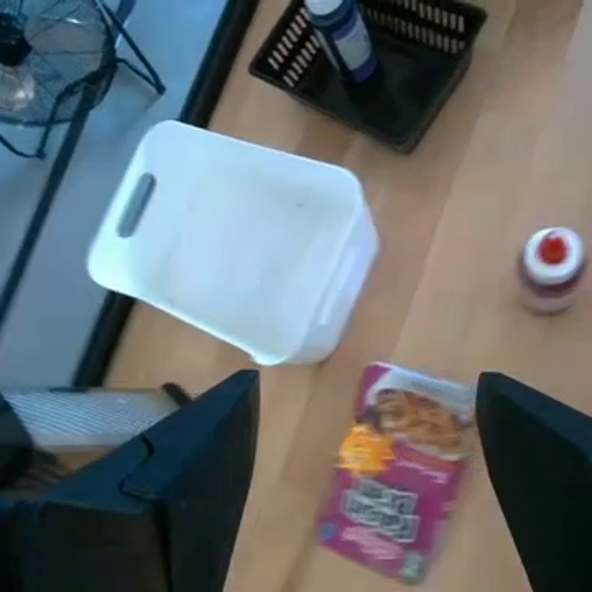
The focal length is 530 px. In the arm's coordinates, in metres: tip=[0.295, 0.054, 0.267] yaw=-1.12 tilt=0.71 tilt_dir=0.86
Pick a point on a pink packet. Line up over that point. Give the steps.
Pink packet: at (393, 474)
Going straight down, the gripper lands at: (461, 438)
Offset right in the picture ≈ -0.044 m
Offset up in the picture ≈ -0.021 m
Picture right, in the arm's axes = (cos(yaw), sin(yaw)) = (cos(-1.12), sin(-1.12)) = (0.436, -0.900)
Picture up, in the arm's axes = (-sin(yaw), cos(yaw)) = (0.900, 0.436)
Move = offset right × picture right + offset up × picture up = -0.044 × (0.436, -0.900) + (-0.021) × (0.900, 0.436) = (-0.038, 0.030) m
Target = tip + move = (0.295, 0.054) + (-0.038, 0.030) = (0.257, 0.084) m
Length of the move = √((-0.038)² + 0.030²) = 0.048 m
Already lined up (within 0.02 m)? 0.048 ≥ 0.02, so no
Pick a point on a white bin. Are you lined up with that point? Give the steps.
White bin: at (234, 262)
Going straight down, the gripper lands at: (461, 438)
Offset right in the picture ≈ -0.180 m
Offset up in the picture ≈ 0.149 m
Picture right, in the arm's axes = (cos(yaw), sin(yaw)) = (cos(-1.12), sin(-1.12)) = (0.436, -0.900)
Picture up, in the arm's axes = (-sin(yaw), cos(yaw)) = (0.900, 0.436)
Move = offset right × picture right + offset up × picture up = -0.180 × (0.436, -0.900) + 0.149 × (0.900, 0.436) = (0.056, 0.227) m
Target = tip + move = (0.295, 0.054) + (0.056, 0.227) = (0.351, 0.281) m
Length of the move = √(0.056² + 0.227²) = 0.234 m
Lined up (within 0.02 m)? 0.234 ≥ 0.02, so no
